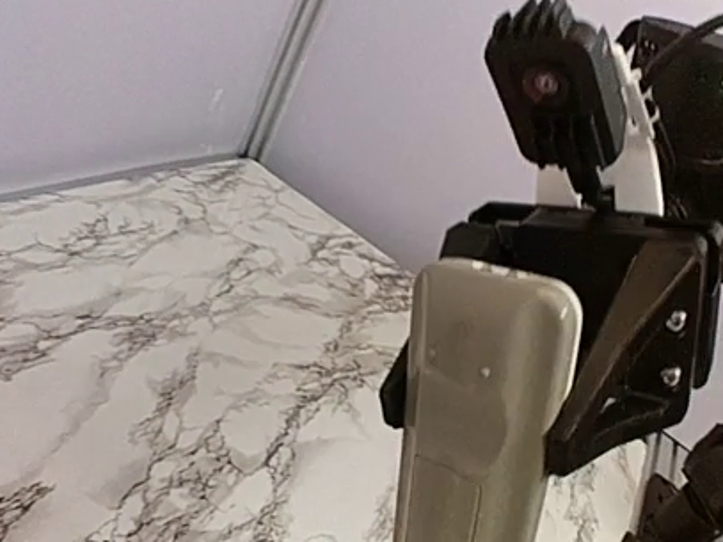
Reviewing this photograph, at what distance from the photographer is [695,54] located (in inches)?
8.46

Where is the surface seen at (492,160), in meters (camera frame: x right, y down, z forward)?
(0.173, -0.145, 0.771)

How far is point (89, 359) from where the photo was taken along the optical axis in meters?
0.450

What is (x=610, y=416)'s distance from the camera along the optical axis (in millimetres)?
170

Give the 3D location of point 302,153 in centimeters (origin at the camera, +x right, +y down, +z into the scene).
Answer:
(-9.1, -18.1, 91.3)

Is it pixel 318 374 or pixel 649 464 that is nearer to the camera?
pixel 318 374

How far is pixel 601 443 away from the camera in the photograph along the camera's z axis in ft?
0.533

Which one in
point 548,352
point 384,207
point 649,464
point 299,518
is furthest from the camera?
point 384,207

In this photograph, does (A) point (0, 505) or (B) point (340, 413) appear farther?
(B) point (340, 413)

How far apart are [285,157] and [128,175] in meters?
0.286

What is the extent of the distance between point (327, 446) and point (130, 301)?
0.224 metres

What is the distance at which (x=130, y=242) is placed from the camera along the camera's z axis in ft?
1.968

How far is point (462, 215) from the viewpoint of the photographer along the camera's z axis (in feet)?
2.649

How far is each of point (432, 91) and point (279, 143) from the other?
271mm

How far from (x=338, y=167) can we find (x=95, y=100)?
0.377m

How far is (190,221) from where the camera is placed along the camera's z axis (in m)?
0.682

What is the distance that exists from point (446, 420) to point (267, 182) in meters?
0.724

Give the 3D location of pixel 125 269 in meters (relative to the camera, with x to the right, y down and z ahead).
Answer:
(-0.233, -0.002, 0.562)

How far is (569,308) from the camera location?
0.143 m

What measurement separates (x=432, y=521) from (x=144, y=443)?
0.305 metres

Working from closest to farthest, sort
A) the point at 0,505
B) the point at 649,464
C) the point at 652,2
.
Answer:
the point at 0,505
the point at 652,2
the point at 649,464

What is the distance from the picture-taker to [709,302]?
0.181 meters

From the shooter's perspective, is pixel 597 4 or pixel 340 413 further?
pixel 597 4
